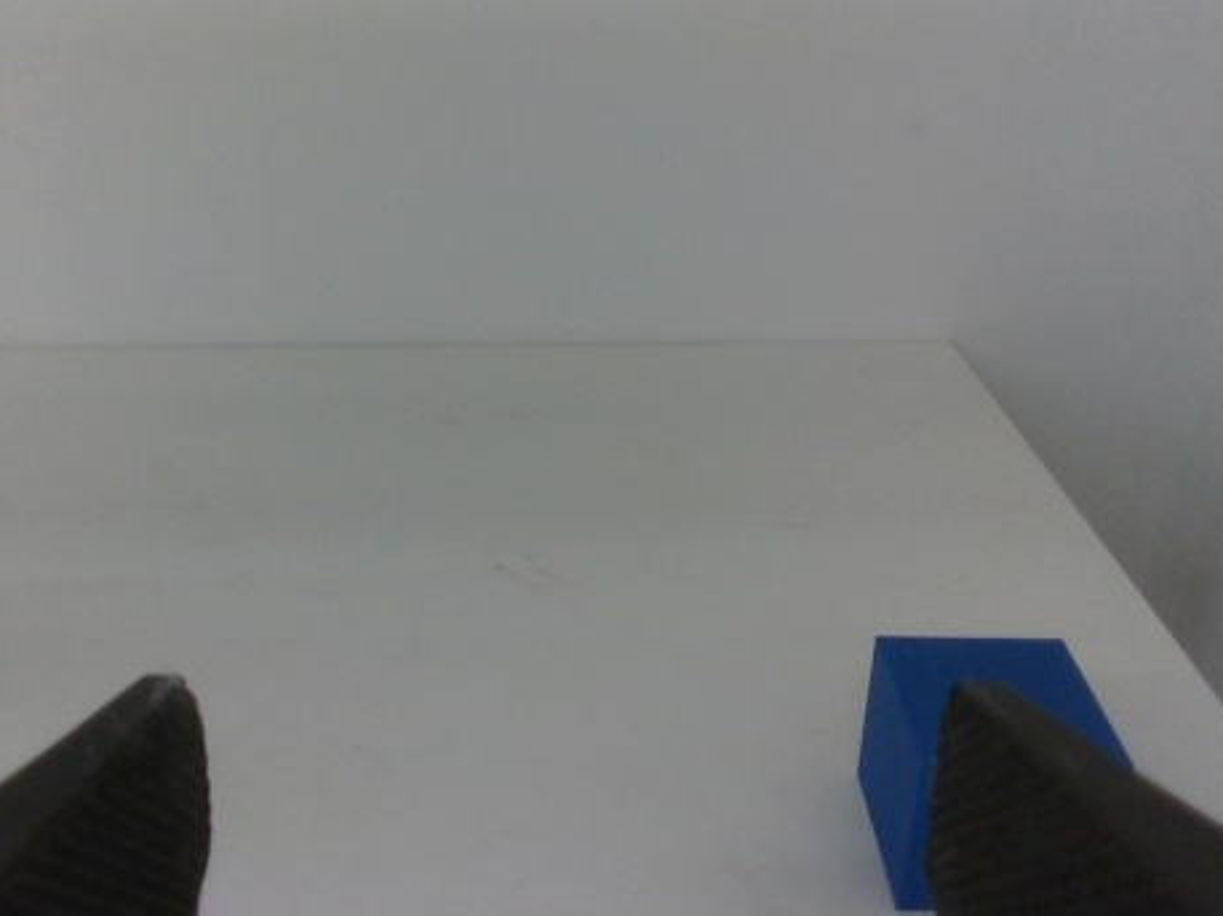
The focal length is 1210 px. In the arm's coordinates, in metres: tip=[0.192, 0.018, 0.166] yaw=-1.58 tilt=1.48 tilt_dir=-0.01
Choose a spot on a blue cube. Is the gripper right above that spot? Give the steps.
Blue cube: at (922, 663)
Where the gripper would land: below the image
Error right in the image ≈ 0.101 m
Error up in the image ≈ 0.168 m
Image right, in the arm's axes = (cos(yaw), sin(yaw)) = (cos(-1.58), sin(-1.58)) = (-0.009, -1.000)
Image up, in the arm's axes = (-sin(yaw), cos(yaw)) = (1.000, -0.009)
Move = error right * image right + error up * image up = 0.101 * (-0.009, -1.000) + 0.168 * (1.000, -0.009) = (0.167, -0.103) m
Target = tip + move = (0.192, 0.018) + (0.167, -0.103) = (0.359, -0.085) m
Length of the move = sqrt(0.167^2 + (-0.103)^2) = 0.196 m
Lined up (within 0.02 m)? 0.196 >= 0.02, so no
